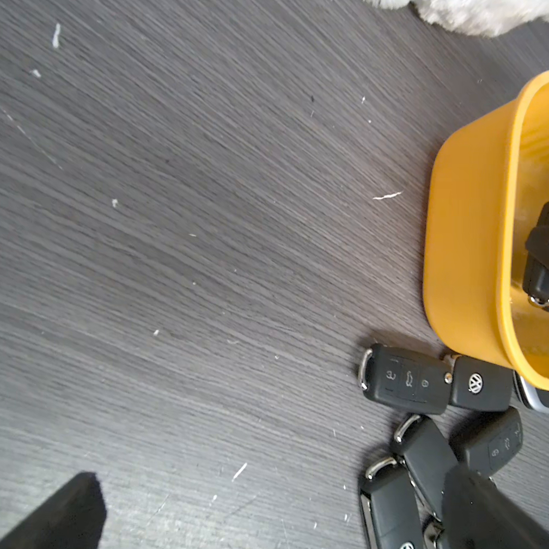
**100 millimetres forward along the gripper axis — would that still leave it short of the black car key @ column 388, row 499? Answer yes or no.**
no

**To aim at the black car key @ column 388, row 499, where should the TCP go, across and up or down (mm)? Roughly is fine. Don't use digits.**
seventy millimetres to the right; one hundred thirteen millimetres down

